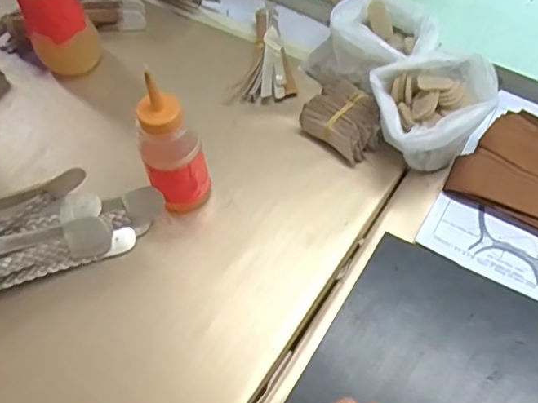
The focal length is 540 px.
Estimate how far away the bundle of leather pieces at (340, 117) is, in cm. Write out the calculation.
Edge pixels: (309, 99), (376, 145)
Real size ≈ 8.1 cm
Apparent size = √((376 - 309)² + (145 - 99)²) = 81 px
Distance = focal length · real size / apparent size = 540 · 8.1 / 81 = 54.0 cm
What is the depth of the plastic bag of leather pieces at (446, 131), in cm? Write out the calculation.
Edge pixels: (372, 92), (498, 92)
Real size ≈ 12.1 cm
Apparent size = 498 - 372 = 126 px
Distance = focal length · real size / apparent size = 540 · 12.1 / 126 = 51.9 cm
